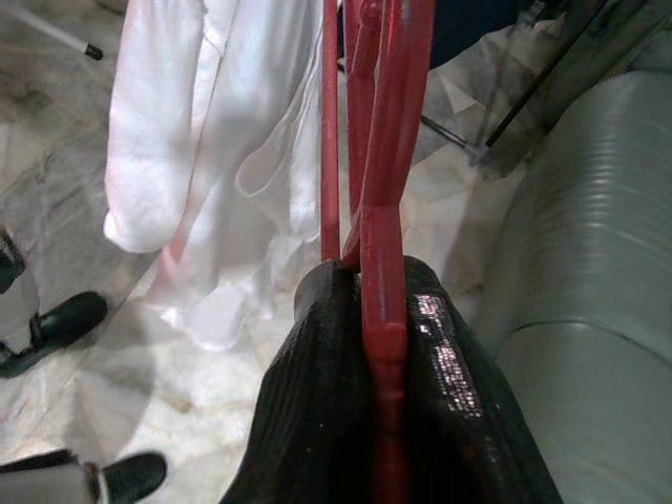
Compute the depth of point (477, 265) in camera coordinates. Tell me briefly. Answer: Relative to the camera, point (477, 265) sits at a depth of 1.012 metres.
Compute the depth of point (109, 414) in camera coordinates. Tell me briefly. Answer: Relative to the camera, point (109, 414) sits at a depth of 0.708 metres.
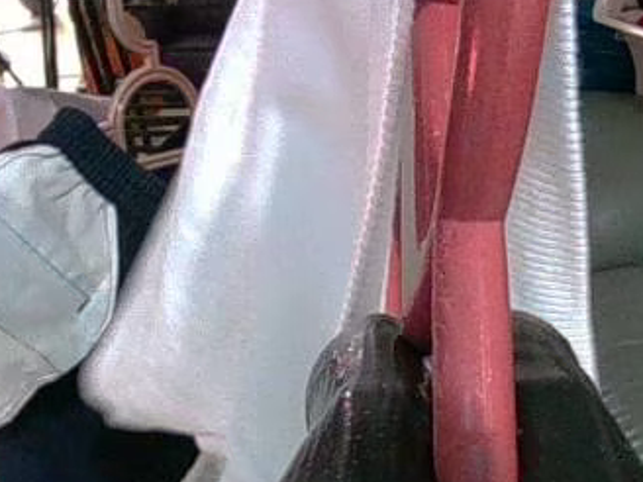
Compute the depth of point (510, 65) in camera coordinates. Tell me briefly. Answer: Relative to the camera, point (510, 65) sits at a depth of 0.064 metres.
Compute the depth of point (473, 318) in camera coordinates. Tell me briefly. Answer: Relative to the camera, point (473, 318) sits at a depth of 0.066 metres.
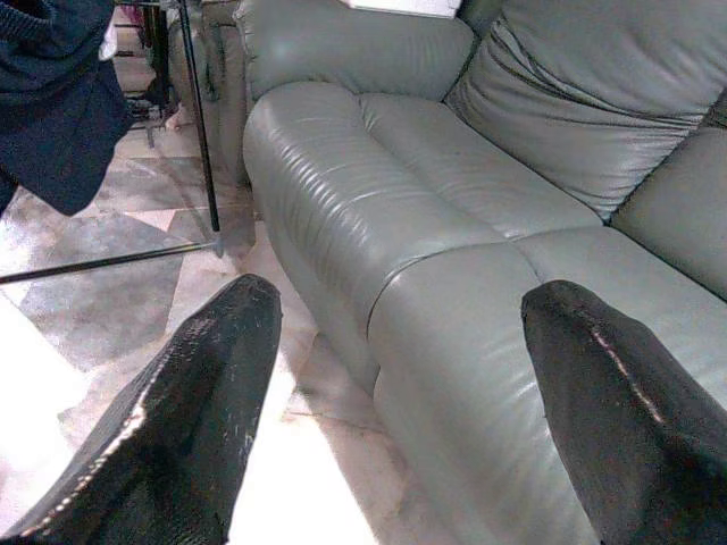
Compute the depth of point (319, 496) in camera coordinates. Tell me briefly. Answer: Relative to the camera, point (319, 496) sits at a depth of 0.781 metres.
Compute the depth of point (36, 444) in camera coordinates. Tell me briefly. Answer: Relative to the camera, point (36, 444) sits at a depth of 0.762 metres.
